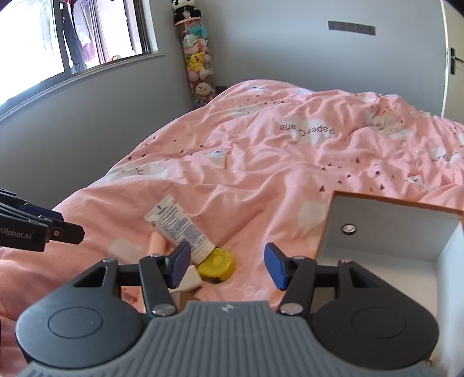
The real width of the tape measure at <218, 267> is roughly 5.5 cm.
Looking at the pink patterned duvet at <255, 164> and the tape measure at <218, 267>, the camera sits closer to the tape measure.
